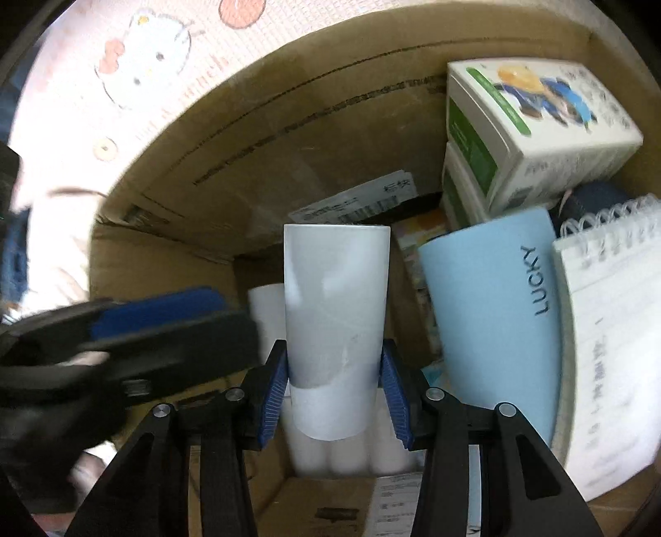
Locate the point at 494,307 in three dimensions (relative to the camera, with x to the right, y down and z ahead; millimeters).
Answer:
(64, 13, 85)

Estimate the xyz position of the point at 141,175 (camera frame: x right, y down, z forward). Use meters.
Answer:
(-0.098, -0.050, 0.095)

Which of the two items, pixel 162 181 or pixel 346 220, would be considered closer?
pixel 162 181

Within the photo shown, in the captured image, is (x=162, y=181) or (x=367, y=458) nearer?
(x=162, y=181)

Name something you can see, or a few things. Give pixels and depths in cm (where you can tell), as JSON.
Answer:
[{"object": "spiral notepad", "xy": [607, 331]}, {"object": "shipping label", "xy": [351, 203], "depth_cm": 18.6}, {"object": "upright white roll", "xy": [337, 310], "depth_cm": 9.2}, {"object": "light blue item marked LUCKY", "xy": [488, 314], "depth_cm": 8.7}, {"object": "cardboard box", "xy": [331, 136], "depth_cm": 12.2}]

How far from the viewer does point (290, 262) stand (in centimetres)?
9.9

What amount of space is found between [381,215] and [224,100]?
6.33 inches

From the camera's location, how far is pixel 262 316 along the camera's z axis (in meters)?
0.22

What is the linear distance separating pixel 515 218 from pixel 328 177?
112 mm

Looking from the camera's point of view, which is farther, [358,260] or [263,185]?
[263,185]

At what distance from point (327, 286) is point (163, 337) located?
0.199 feet

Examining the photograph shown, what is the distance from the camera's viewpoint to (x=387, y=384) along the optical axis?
9.6cm

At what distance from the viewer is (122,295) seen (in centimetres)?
12.3

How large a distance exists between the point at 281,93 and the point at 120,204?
0.11m

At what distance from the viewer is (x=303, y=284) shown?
0.10 metres

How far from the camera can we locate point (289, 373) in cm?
10.6

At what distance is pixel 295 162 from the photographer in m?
0.13

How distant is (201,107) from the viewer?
0.265ft
